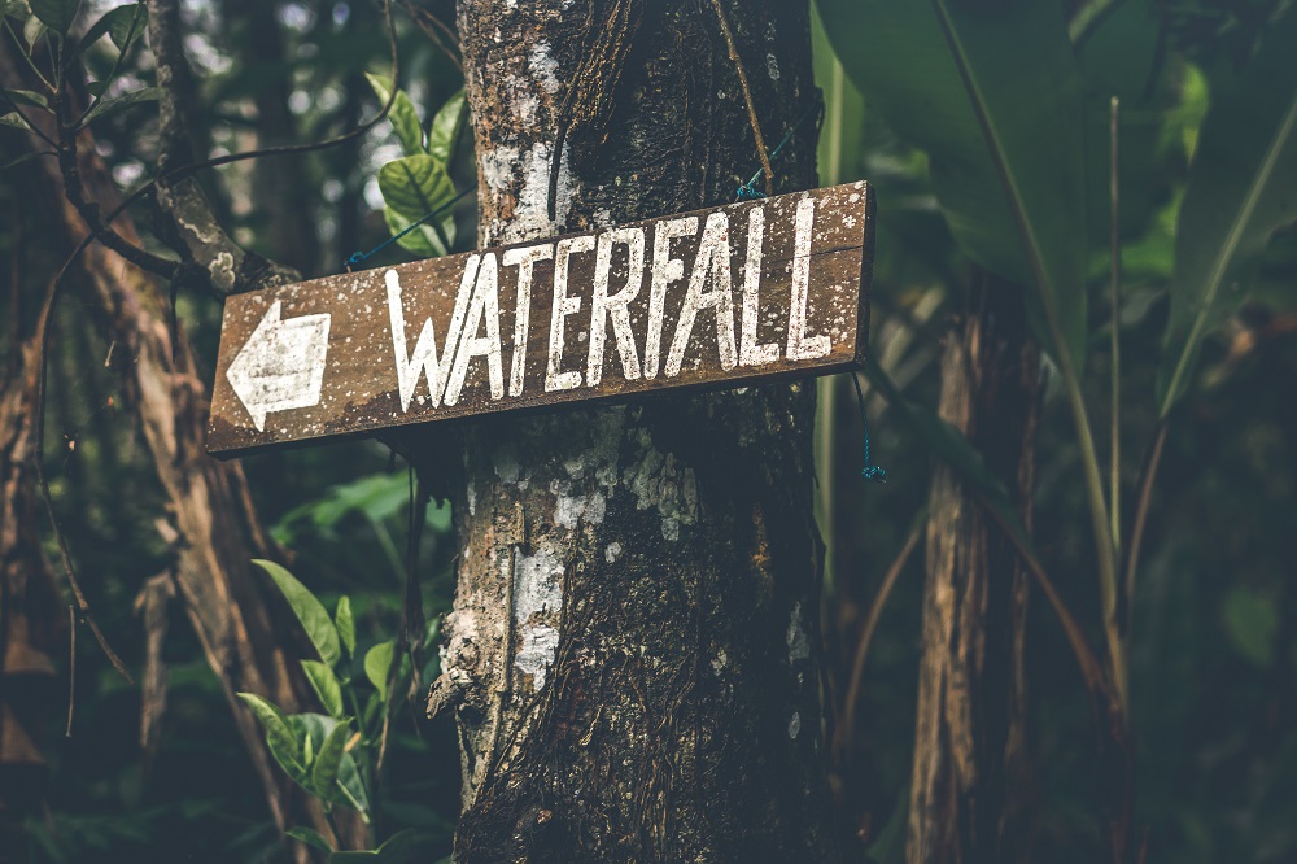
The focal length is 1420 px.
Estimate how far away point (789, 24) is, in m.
1.385
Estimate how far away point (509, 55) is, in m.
1.340
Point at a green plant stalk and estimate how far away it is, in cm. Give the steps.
Pixel: (1116, 314)
Endpoints: (1116, 96), (1119, 559)
Apparent size = √((1119 − 1116)² + (559 − 96)²) = 463 px
True size ≈ 60.0 cm
Distance from the camera = focal length × true size ÷ apparent size = 1420 × 60.0 ÷ 463 = 184.0 cm
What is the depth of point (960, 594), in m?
1.888
